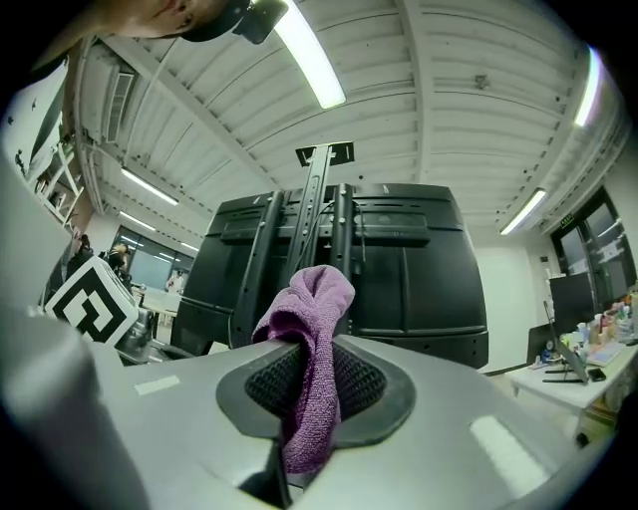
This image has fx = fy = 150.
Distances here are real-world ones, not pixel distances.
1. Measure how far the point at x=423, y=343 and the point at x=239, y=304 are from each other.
18.0 inches
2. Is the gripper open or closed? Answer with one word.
Closed
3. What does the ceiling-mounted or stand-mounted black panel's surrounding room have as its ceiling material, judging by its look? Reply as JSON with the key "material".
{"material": "metal"}
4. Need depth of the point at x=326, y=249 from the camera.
15.1 inches
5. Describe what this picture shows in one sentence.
A wide-angle view from a gripper holding a purple cloth, with the back of a large black screen behind it in a bright office with a white ceiling and a cluttered desk on the right.
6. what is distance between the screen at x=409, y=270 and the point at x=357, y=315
7.7 inches
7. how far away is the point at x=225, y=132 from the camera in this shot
49.2 inches
